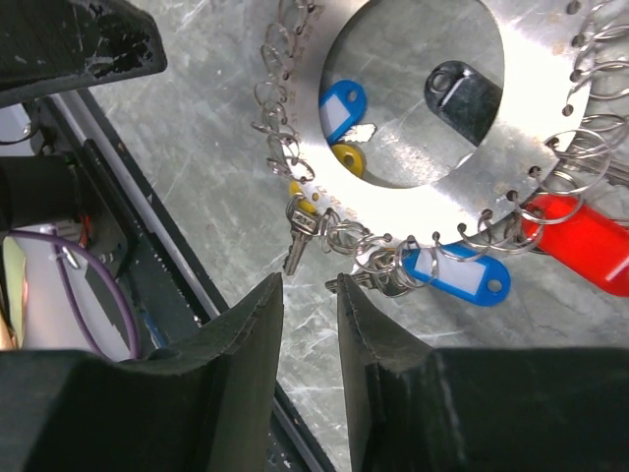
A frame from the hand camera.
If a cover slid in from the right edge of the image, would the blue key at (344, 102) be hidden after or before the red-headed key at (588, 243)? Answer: after
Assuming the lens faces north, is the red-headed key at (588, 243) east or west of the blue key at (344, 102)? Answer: east
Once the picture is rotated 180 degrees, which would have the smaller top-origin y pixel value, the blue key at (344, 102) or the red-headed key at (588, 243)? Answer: the red-headed key
